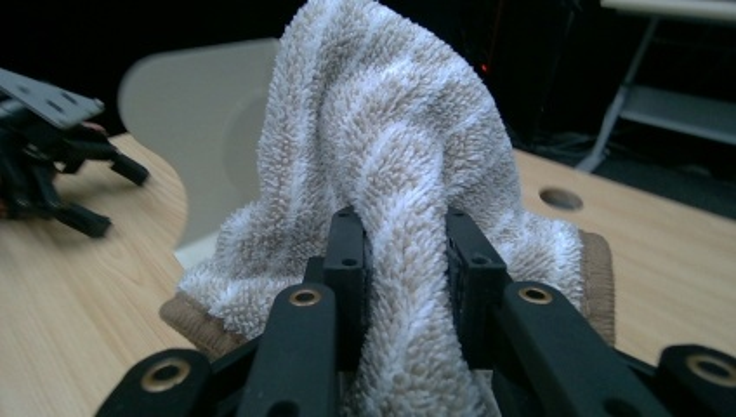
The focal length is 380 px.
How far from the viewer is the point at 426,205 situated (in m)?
0.09

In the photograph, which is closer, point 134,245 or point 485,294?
point 485,294

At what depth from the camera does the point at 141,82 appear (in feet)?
0.90

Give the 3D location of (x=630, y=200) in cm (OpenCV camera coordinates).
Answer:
(31.3, -0.9, 44.5)

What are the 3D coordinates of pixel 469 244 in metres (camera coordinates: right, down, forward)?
(0.022, 0.008, 0.079)

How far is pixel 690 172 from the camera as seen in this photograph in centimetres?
188.5

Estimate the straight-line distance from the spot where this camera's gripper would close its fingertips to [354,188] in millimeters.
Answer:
25

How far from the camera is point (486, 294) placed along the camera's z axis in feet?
0.24

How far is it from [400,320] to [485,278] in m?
0.02

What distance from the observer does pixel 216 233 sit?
1.241 feet

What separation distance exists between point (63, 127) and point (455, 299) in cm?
40.4

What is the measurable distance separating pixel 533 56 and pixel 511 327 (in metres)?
2.00

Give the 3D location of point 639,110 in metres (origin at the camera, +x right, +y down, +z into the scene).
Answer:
(1.233, -0.443, 1.696)

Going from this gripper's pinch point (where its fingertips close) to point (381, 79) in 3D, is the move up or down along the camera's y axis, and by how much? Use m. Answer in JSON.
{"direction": "up", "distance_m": 0.039}

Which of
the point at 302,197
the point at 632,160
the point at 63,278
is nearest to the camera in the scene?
the point at 302,197

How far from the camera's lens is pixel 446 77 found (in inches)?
3.84

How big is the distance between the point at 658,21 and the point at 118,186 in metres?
1.99

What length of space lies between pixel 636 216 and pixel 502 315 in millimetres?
446

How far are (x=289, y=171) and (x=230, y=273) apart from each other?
0.121 feet

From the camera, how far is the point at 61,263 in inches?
13.49

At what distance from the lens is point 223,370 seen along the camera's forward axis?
0.06 metres

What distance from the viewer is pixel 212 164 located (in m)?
0.34

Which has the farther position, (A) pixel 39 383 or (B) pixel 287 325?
(A) pixel 39 383

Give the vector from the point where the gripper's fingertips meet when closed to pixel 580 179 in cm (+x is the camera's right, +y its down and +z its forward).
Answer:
(26.4, -4.3, 36.9)

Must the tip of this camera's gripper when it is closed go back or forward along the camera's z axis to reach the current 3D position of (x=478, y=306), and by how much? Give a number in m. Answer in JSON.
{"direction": "back", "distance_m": 0.038}

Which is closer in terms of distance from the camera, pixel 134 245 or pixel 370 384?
pixel 370 384

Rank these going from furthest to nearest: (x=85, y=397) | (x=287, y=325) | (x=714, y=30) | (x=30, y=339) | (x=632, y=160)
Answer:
(x=632, y=160) → (x=714, y=30) → (x=30, y=339) → (x=85, y=397) → (x=287, y=325)
